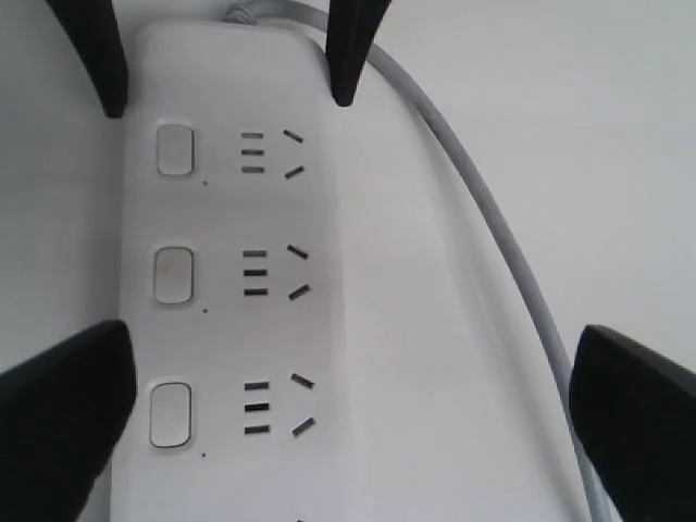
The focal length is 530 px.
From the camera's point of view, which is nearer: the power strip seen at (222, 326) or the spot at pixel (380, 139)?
the power strip seen at (222, 326)

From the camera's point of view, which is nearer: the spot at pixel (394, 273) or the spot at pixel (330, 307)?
the spot at pixel (330, 307)

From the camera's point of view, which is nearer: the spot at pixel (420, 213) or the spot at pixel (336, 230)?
the spot at pixel (336, 230)

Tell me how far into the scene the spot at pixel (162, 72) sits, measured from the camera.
18.5 centimeters

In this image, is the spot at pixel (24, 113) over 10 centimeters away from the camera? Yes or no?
yes

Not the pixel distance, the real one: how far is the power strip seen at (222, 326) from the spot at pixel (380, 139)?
10.7 centimeters

